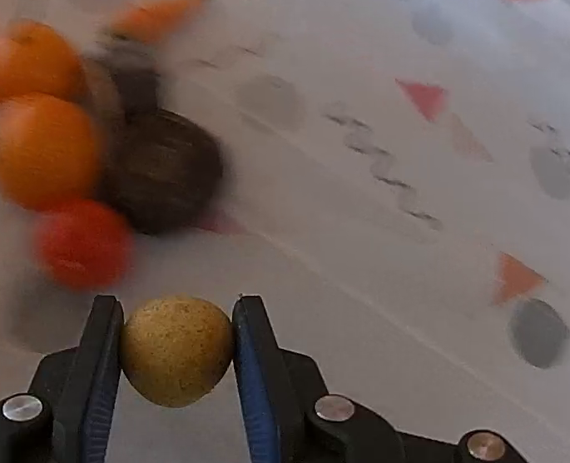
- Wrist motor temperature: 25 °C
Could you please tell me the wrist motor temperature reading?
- 25 °C
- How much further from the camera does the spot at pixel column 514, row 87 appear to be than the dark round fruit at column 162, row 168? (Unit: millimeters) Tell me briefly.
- Approximately 92 mm.
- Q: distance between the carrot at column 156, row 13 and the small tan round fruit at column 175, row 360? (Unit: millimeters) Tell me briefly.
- Best guess: 161 mm.
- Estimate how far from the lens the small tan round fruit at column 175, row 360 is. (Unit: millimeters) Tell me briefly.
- Around 106 mm.
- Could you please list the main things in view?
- Gripper, round produce, carrot-like item, patterned cloth
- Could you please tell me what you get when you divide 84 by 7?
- Dividing 84 by 7 gives 12.
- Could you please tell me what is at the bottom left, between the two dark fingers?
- A round, yellowish-tan fruit or vegetable
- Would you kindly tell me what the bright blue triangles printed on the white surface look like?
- The triangles are reddish, not blue
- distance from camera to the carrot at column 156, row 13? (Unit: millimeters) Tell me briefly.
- Its depth is about 205 mm.
